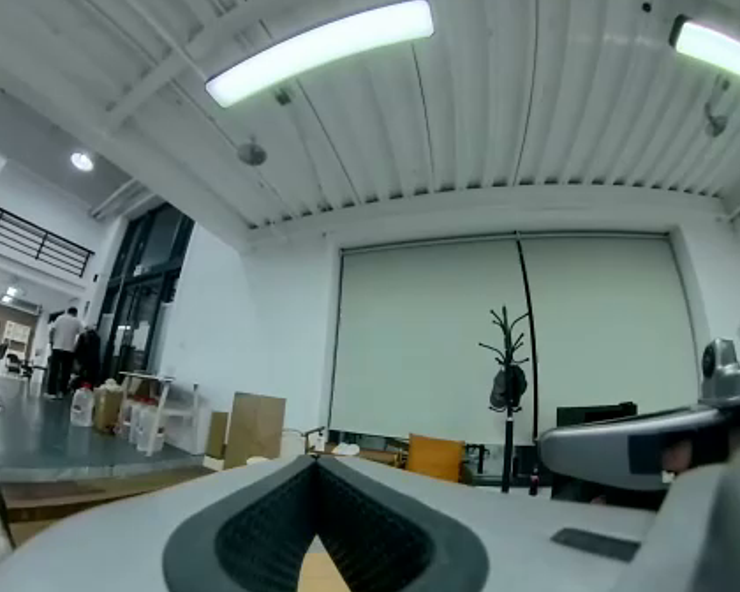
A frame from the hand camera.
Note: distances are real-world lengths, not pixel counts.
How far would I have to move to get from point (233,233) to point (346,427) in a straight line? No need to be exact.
roughly 2.4 metres
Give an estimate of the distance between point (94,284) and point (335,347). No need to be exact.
roughly 4.9 metres
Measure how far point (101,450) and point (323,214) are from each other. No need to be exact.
roughly 3.2 metres
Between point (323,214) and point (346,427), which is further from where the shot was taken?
point (323,214)
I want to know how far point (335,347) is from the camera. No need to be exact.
roughly 2.5 metres
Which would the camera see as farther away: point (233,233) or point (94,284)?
point (94,284)
